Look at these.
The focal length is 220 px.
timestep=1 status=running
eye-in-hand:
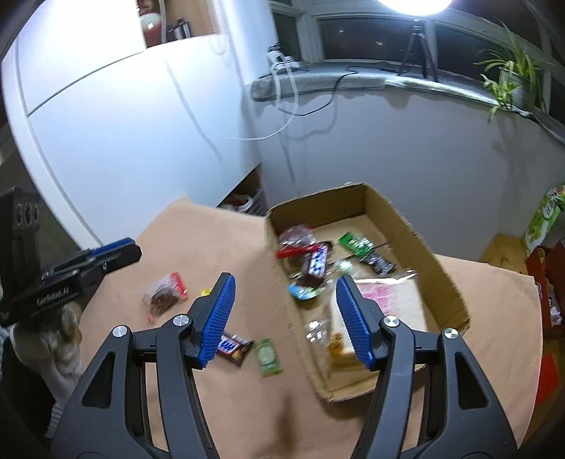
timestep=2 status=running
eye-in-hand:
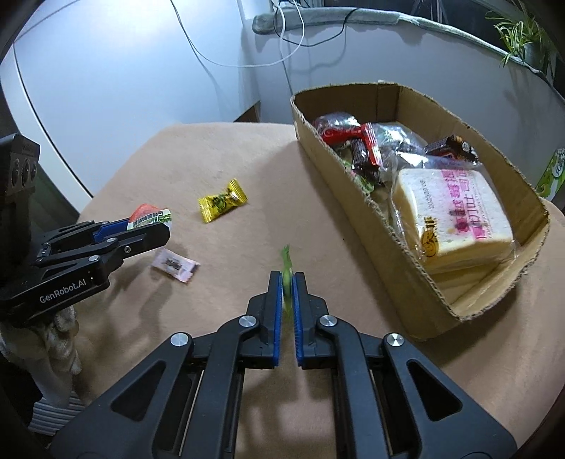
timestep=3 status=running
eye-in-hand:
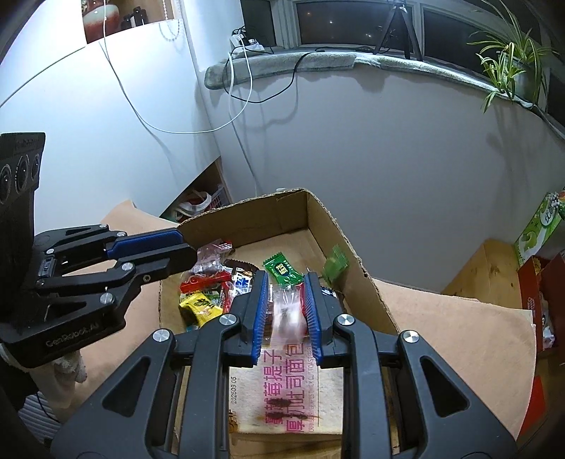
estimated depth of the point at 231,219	24 centimeters
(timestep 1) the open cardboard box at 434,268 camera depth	20 centimeters
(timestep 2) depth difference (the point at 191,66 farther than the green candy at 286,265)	24 centimeters
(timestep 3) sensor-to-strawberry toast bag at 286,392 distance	12 centimeters
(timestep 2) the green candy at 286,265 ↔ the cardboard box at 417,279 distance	10 centimeters
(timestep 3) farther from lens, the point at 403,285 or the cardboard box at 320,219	the point at 403,285
